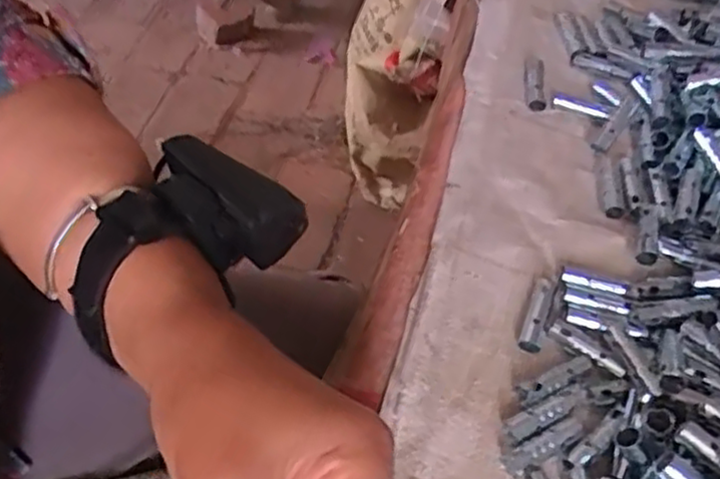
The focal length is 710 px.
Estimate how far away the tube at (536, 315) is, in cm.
34.9
